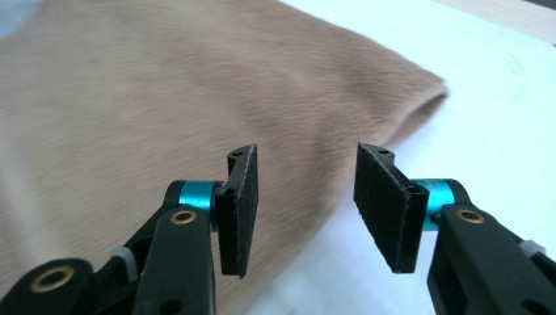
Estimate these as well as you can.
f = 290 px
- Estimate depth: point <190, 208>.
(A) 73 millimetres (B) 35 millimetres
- A
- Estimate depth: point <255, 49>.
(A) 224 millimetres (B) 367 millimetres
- A
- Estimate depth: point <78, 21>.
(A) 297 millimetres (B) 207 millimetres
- A
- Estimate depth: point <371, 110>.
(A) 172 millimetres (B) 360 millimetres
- A
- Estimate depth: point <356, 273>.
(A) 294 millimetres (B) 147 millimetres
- B
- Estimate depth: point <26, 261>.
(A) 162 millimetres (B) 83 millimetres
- A
